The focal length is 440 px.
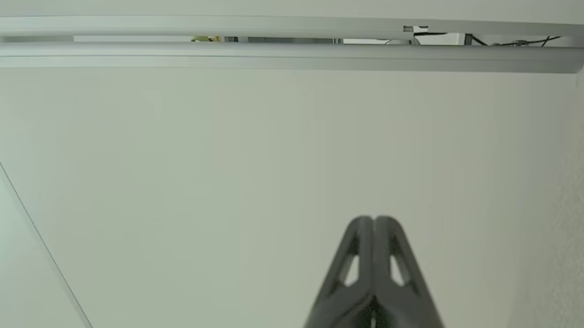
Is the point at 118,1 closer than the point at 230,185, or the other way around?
the point at 118,1

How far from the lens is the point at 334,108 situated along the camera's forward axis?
2.399 ft

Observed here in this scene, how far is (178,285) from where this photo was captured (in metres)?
1.060

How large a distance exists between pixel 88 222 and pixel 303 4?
0.684 meters

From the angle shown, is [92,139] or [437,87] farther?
[92,139]

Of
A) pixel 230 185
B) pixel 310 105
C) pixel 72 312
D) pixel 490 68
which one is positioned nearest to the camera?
pixel 490 68

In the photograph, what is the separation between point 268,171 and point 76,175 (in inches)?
16.04

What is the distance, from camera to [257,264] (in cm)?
95.9

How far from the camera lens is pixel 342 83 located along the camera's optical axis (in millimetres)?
705

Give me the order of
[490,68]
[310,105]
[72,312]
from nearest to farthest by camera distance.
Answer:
[490,68], [310,105], [72,312]

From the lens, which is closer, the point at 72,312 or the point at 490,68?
the point at 490,68

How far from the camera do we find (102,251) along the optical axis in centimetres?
106.7

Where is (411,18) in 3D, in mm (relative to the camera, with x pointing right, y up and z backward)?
(171, 210, -624)

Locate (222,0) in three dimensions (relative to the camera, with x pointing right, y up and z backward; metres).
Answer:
(-0.099, 0.242, -0.702)

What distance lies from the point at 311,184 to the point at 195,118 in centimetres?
23.3

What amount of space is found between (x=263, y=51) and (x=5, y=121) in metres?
0.552

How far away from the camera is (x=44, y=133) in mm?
931

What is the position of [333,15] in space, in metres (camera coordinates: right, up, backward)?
(0.062, 0.217, -0.660)

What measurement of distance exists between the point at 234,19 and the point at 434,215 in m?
0.471

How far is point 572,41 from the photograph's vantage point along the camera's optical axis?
587 mm

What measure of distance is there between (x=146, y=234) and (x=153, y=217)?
6.0 centimetres

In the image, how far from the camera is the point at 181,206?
93.2cm

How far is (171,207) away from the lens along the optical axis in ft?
3.084
